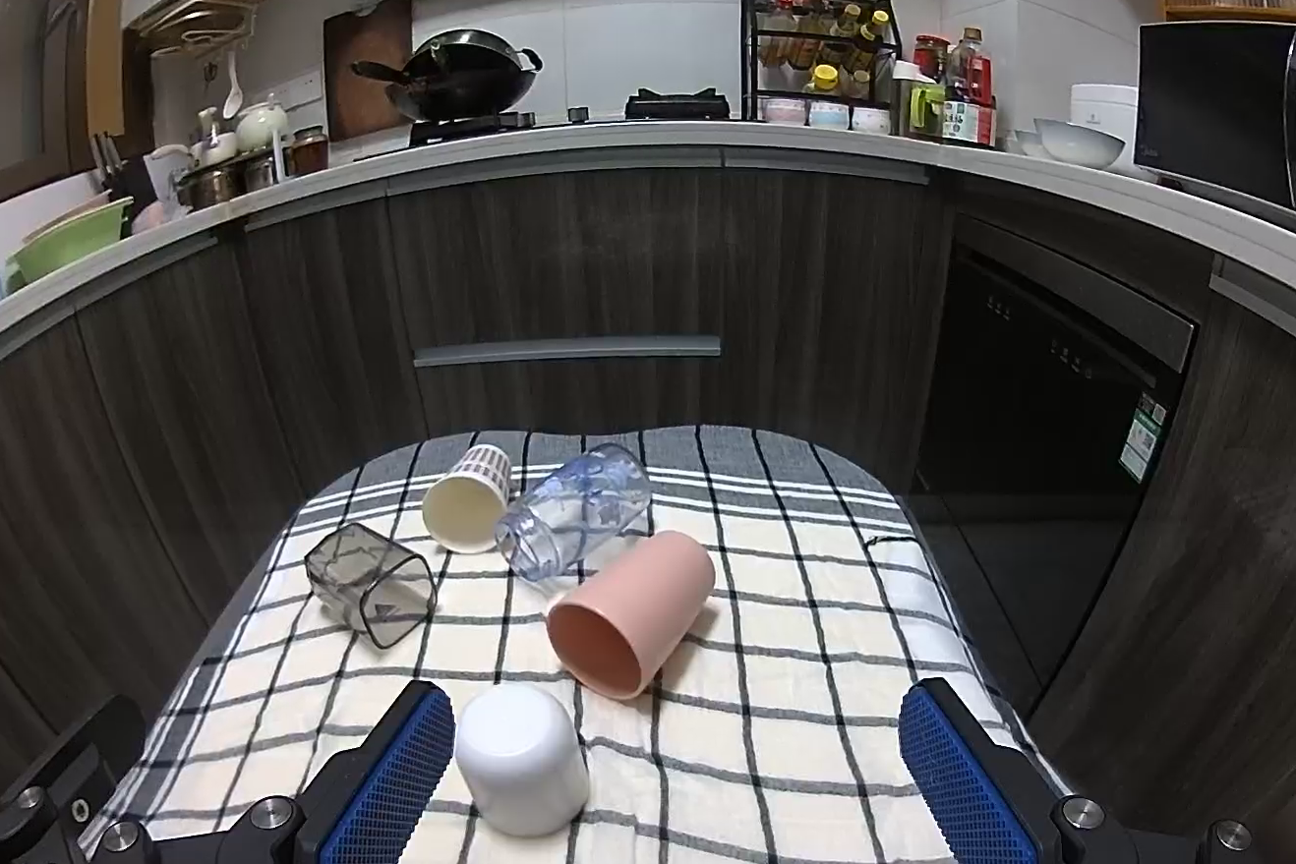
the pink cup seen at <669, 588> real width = 6 centimeters.
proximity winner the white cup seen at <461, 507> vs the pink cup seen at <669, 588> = The pink cup.
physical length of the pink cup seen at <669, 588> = 12 centimeters.
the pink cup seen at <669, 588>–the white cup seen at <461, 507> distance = 20 centimeters.
